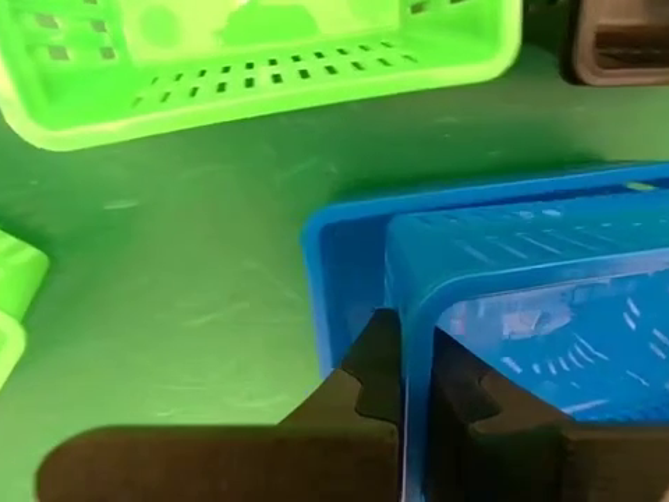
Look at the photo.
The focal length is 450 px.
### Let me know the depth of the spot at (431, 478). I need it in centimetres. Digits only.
7.4

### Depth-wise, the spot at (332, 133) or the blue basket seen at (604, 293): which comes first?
blue basket seen at (604, 293)

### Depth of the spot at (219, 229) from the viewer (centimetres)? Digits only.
17.9

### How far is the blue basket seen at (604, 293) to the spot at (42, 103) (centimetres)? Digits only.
16.6

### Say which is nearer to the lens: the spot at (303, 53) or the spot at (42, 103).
spot at (42, 103)

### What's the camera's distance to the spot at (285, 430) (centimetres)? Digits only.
3.5

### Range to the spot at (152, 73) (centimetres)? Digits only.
14.0

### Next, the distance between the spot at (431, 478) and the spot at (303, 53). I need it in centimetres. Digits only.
12.0

